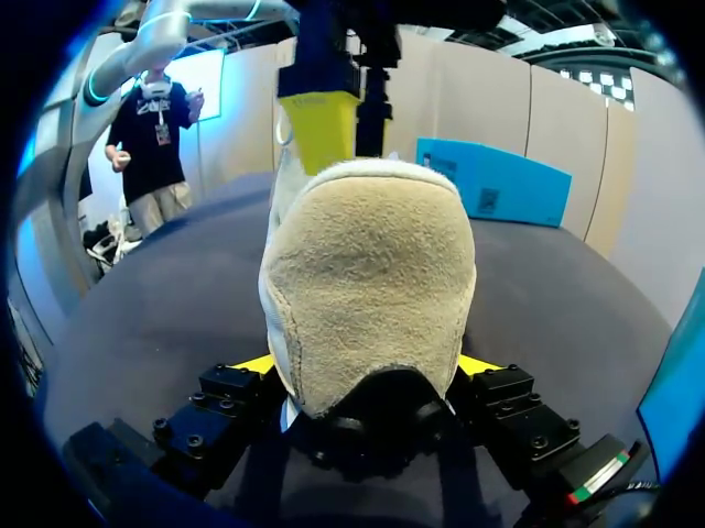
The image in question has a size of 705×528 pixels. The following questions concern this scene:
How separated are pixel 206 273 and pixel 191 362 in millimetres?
124

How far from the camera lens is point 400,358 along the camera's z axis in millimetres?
67

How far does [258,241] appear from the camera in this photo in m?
0.282

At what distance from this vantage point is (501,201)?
1.259 feet

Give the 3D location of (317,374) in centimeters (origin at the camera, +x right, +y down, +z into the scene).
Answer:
(-1.6, 3.4, 6.8)

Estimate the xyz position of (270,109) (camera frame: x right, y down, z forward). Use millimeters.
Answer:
(-811, -1345, 1466)

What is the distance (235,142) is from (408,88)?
1487 millimetres

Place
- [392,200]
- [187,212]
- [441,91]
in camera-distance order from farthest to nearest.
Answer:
[441,91] → [187,212] → [392,200]

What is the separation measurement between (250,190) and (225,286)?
17.60 inches

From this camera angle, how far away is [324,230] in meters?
0.062

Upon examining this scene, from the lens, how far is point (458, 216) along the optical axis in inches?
2.64

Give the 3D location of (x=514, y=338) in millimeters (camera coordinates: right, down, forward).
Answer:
(120, 55, 156)

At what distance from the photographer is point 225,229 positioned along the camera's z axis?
1.036 feet

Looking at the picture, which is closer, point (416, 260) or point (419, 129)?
point (416, 260)

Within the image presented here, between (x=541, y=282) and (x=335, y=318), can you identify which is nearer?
(x=335, y=318)

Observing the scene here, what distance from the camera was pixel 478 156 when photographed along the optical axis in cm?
33.9

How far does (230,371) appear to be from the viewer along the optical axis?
0.248 feet

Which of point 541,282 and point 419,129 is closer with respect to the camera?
point 541,282

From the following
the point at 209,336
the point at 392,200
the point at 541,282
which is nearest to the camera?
the point at 392,200

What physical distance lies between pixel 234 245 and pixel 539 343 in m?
0.355

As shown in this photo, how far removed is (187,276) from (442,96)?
6.468 ft

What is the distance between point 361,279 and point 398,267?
0.035ft

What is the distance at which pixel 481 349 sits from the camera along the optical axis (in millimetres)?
149
